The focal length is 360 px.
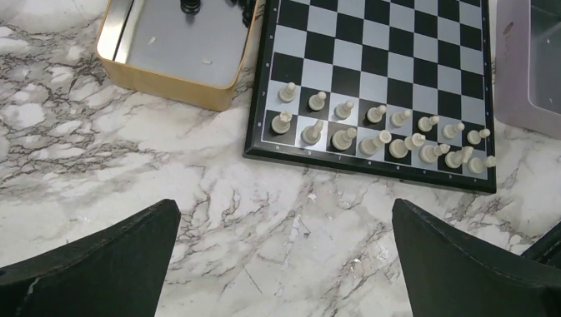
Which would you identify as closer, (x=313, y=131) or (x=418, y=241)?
(x=418, y=241)

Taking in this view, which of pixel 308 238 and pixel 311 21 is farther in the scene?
pixel 311 21

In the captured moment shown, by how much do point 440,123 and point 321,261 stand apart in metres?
0.200

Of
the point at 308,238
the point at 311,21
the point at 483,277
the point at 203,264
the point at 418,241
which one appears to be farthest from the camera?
the point at 311,21

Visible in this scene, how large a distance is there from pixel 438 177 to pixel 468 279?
31.8cm

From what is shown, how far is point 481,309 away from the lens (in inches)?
2.96

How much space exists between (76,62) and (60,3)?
0.203ft

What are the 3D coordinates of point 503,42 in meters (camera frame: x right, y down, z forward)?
(0.285, -0.148, 0.441)

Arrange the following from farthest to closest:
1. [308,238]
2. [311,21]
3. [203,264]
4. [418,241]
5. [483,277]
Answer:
[311,21]
[308,238]
[203,264]
[418,241]
[483,277]

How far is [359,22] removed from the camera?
39.6 cm

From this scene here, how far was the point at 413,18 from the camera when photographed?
0.415 meters

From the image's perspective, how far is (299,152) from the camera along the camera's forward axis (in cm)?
34.8

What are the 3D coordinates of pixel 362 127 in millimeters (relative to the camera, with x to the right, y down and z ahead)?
(84, -32, 368)

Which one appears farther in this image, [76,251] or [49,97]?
[49,97]

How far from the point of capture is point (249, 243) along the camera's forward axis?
336 millimetres

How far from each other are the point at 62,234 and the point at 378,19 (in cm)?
37.8

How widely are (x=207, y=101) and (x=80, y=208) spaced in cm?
14.1

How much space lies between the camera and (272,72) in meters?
0.361

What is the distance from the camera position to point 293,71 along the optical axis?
0.367 m

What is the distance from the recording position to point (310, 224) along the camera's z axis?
0.352m

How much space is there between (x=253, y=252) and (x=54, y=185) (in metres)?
0.179

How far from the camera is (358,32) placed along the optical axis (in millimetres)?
394

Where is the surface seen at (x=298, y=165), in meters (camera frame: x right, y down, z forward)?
(0.019, 0.007, 0.357)
